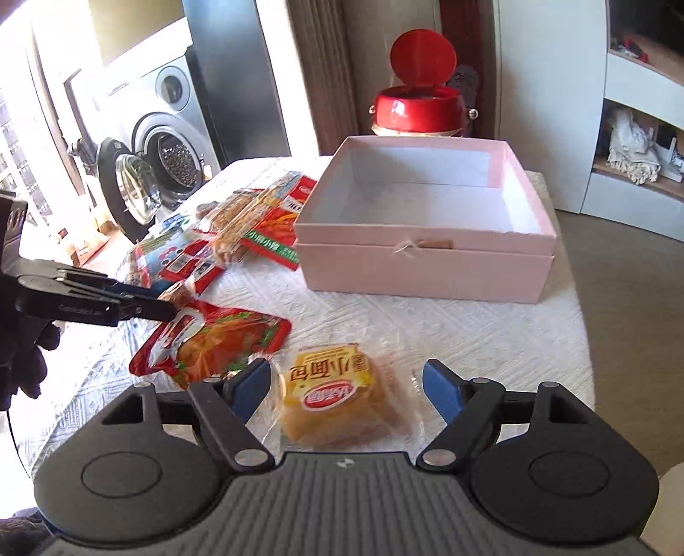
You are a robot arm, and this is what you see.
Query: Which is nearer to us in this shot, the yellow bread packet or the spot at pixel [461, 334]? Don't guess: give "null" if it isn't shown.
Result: The yellow bread packet
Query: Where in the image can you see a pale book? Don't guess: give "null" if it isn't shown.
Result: null
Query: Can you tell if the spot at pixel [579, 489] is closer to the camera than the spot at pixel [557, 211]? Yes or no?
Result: Yes
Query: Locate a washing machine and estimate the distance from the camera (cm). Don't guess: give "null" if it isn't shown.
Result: [166, 146], 117 cm
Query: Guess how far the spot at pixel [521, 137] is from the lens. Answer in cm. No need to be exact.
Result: 104 cm
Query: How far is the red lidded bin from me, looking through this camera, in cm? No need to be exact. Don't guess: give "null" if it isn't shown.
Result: 66 cm
